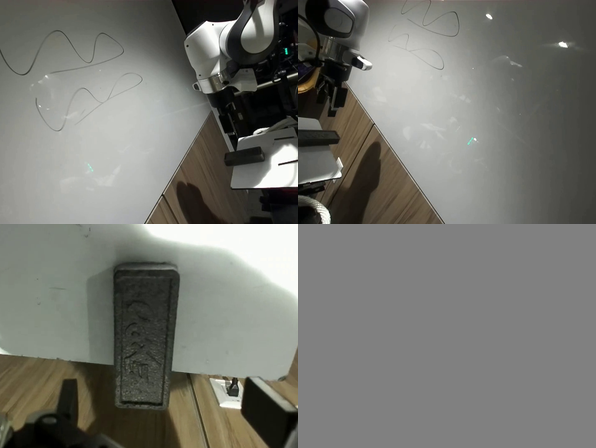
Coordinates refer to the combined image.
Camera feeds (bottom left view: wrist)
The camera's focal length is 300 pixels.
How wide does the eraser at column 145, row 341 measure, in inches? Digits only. 1.9
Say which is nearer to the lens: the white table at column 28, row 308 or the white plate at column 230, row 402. white table
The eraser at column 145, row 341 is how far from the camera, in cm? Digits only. 24.8
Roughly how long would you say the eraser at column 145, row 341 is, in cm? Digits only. 12.3
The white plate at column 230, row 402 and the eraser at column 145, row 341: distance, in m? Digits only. 0.607
